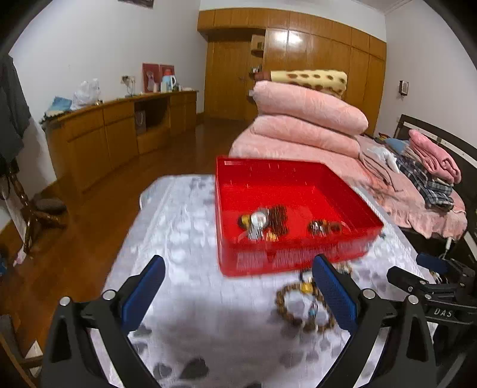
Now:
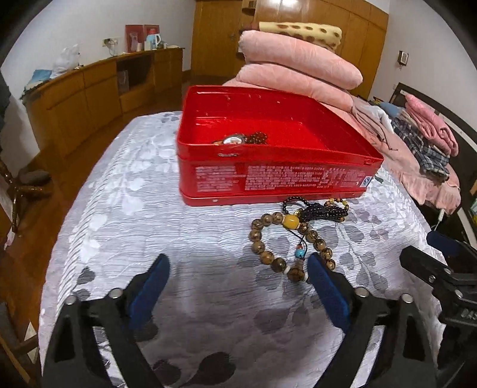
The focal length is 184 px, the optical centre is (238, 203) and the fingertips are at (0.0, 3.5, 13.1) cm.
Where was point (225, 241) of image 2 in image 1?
[257, 306]
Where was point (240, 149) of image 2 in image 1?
[270, 244]
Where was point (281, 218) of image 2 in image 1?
[298, 287]
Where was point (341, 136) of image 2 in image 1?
[349, 202]
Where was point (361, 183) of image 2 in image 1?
[364, 248]
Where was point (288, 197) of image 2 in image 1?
[304, 268]
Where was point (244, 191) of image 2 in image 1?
[272, 267]
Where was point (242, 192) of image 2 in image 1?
[270, 268]
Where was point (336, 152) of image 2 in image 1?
[343, 230]
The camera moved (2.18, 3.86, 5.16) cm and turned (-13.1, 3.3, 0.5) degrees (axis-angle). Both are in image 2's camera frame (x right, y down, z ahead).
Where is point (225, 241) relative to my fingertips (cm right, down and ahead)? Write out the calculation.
Same point in image 1: (257, 306)
Lens distortion: too large to triangulate
Estimated depth ≈ 15.7 cm
Right of the camera = (x - centre x) × depth / focal length = (225 - 238) × 15.7 / 184 = -1.1 cm
Down from the camera = (y - centre y) × depth / focal length = (241 - 203) × 15.7 / 184 = 3.2 cm
From the fingertips = (right, down, depth) - fingertips = (-1.1, 3.2, 15.7) - (0.0, 3.5, 13.1) = (-1.1, -0.3, 2.6) cm
If I closed now, would that point be between the fingertips? no
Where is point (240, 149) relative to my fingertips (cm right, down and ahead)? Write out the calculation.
Same point in image 1: (270, 244)
Lens distortion: small
Corrected for the turn = (270, 244) rotated by (13.1, -3.3, -0.5) degrees = (259, 201)
Disparity in y = 201 - 149 = 52 px
Pixels from centre = 201 - 203 = -2 px
Depth = (focal length × move down - pixels from centre × move ahead) / disparity = (184 × 3.86 - (-2) × 5.16) / 52 = (710.24 - (-10.32)) / 52 = 720.56 / 52 = 13.9 cm
Right of the camera = (x - centre x) × depth / focal length = (240 - 238) × 13.9 / 184 = 0.2 cm
Down from the camera = (y - centre y) × depth / focal length = (149 - 203) × 13.9 / 184 = -4.1 cm
From the fingertips = (right, down, depth) - fingertips = (0.2, -4.1, 13.9) - (0.0, 3.5, 13.1) = (0.2, -7.6, 0.8) cm
If I closed now, would that point be between the fingertips? no
